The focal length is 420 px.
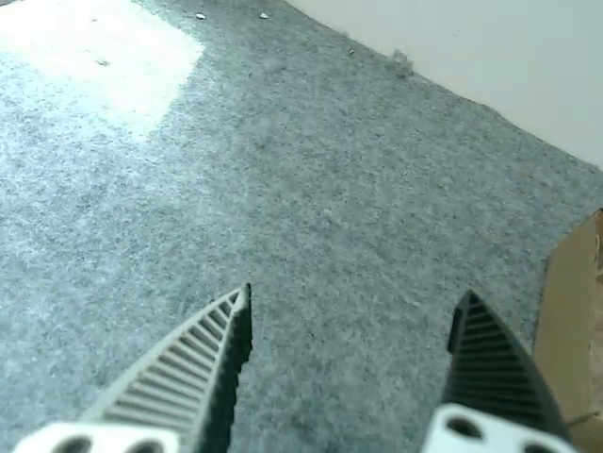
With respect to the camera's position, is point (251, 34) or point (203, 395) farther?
point (251, 34)

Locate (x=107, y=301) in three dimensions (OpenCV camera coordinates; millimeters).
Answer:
(-97, 36, 215)

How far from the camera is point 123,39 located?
366mm

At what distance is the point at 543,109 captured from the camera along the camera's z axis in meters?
0.430

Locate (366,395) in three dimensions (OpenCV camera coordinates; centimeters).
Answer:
(3.3, 8.4, 21.5)

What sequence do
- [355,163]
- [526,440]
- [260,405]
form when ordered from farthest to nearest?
[355,163], [260,405], [526,440]

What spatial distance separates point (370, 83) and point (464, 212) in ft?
0.574

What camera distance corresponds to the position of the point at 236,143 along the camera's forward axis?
31.7 centimetres

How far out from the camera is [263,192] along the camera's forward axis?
0.290 meters

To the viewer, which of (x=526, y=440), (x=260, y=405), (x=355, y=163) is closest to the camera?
(x=526, y=440)

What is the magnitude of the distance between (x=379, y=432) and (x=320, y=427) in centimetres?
2.9

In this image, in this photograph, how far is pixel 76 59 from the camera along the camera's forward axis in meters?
0.332

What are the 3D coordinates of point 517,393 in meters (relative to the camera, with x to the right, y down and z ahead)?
(0.042, 0.032, 0.082)

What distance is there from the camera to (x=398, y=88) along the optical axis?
0.434 metres

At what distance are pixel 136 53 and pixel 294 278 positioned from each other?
24.5cm

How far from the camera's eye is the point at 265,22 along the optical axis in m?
0.454

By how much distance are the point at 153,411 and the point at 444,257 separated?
0.247 metres

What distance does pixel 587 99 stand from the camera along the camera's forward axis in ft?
1.322

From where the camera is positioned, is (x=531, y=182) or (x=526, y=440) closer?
(x=526, y=440)

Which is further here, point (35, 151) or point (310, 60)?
point (310, 60)

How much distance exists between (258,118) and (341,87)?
0.108m

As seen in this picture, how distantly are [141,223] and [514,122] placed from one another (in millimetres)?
392

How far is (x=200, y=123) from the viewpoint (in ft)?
1.052
